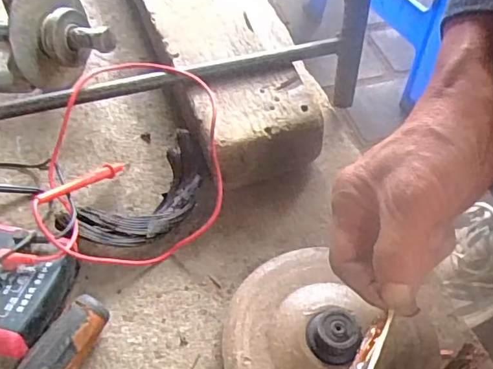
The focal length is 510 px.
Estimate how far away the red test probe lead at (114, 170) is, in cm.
39.1
